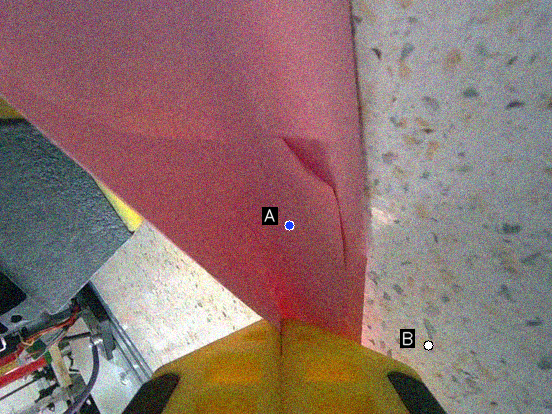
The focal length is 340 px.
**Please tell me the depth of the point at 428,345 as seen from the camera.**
about 7.1 cm

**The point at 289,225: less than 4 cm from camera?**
no

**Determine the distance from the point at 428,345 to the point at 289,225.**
about 3.9 cm

